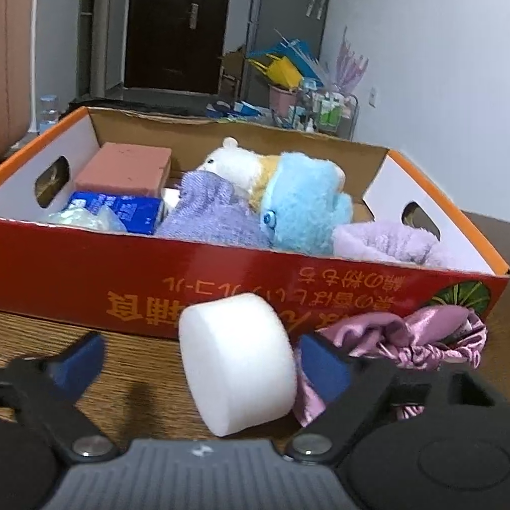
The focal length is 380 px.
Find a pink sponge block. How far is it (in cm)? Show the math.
Position in the image: (136, 170)
Endpoints: (85, 166), (168, 173)
Size in pixels = sqrt((168 - 85)^2 + (173 - 166)^2) = 83 px
True size ≈ 7.4 cm
Distance = focal length * true size / size in pixels = 380 * 7.4 / 83 = 33.9 cm
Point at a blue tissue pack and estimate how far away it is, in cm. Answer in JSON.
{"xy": [139, 213], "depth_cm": 26.9}
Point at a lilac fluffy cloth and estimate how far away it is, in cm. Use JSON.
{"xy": [369, 240], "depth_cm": 23.7}
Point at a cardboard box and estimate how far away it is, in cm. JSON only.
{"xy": [109, 281], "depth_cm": 18.3}
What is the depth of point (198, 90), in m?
4.392
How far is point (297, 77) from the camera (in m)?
2.207
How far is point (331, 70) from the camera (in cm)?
214.2
